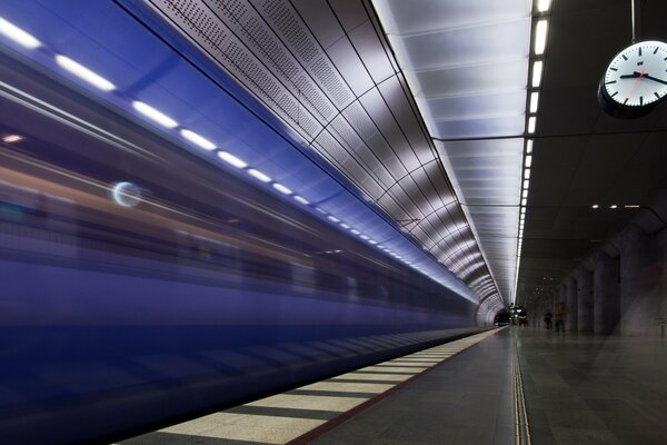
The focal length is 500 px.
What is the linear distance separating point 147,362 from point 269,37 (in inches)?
206

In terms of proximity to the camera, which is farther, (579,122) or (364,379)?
(579,122)

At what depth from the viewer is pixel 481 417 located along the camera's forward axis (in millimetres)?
5453

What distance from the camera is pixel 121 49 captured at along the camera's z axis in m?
4.21

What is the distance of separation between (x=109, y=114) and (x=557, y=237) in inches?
1083

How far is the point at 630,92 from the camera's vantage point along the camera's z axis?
6707 mm

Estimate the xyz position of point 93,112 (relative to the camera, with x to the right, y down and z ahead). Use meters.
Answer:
(-1.71, -0.78, 3.58)

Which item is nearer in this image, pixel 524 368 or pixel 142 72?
pixel 142 72

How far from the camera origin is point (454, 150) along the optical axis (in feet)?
46.1

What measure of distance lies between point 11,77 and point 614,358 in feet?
47.6

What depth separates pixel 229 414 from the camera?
523 centimetres

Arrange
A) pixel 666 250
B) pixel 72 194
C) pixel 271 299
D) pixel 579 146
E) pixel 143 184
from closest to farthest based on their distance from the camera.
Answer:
pixel 72 194, pixel 143 184, pixel 271 299, pixel 579 146, pixel 666 250

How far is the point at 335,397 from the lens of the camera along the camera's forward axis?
6.52m

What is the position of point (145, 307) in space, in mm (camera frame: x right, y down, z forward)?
(-1446, 653, 3848)

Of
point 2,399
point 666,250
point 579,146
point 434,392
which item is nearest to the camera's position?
point 2,399

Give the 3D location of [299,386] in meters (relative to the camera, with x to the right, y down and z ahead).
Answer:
(-0.49, 2.37, 7.23)

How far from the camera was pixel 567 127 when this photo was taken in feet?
39.6

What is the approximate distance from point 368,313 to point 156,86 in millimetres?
6400

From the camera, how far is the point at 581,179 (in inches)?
653

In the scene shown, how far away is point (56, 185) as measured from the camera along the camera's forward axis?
320cm

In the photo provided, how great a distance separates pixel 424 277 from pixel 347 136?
6.90 m

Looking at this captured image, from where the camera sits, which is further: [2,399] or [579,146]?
[579,146]

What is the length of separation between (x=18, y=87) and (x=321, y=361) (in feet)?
18.6
